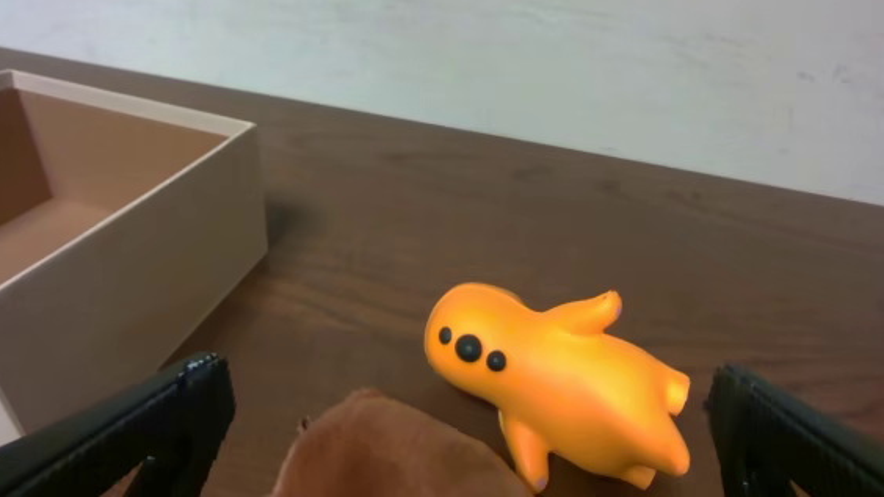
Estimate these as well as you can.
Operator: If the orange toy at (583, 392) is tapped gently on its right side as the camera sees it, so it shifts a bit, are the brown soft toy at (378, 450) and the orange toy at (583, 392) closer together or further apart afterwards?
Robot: closer together
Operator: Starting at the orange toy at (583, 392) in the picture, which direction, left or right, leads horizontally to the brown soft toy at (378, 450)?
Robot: left
